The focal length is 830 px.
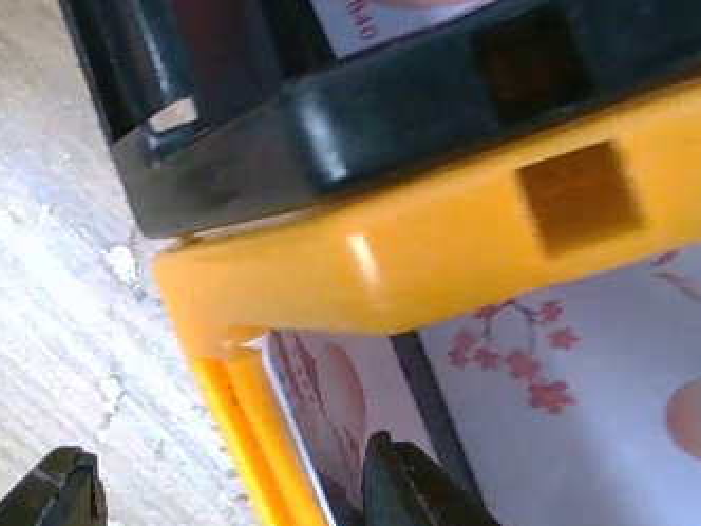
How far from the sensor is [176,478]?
160 millimetres

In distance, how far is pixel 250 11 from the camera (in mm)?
127

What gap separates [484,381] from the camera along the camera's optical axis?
0.457 ft

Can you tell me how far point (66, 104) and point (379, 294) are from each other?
0.103m

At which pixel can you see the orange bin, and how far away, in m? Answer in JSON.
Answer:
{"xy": [545, 201], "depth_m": 0.063}

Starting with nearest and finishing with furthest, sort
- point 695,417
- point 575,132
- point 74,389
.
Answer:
point 575,132 < point 695,417 < point 74,389

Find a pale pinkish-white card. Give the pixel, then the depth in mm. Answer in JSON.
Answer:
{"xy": [693, 415], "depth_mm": 134}

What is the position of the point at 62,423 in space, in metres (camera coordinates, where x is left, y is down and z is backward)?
(0.058, 0.032, -0.163)

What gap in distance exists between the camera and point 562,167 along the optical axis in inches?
2.51

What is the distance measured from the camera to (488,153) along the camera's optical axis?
0.064 m

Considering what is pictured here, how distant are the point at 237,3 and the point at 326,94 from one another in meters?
0.067

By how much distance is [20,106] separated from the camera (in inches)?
5.88

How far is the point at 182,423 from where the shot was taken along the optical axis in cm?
15.7

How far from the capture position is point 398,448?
92 mm

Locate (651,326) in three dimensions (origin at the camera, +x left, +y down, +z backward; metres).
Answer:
(-0.045, 0.009, -0.132)

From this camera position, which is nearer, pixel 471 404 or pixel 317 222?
pixel 317 222

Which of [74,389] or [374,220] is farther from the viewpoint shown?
[74,389]
